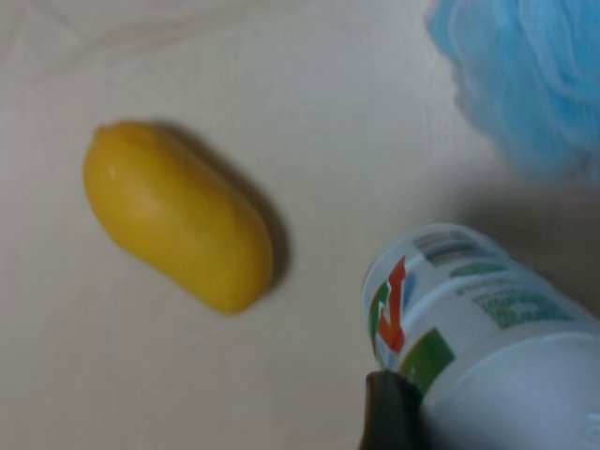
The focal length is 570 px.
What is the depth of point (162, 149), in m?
0.283
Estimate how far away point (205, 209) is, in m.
0.281
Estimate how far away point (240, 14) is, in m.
0.311
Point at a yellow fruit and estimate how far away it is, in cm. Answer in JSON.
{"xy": [172, 211], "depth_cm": 27.7}
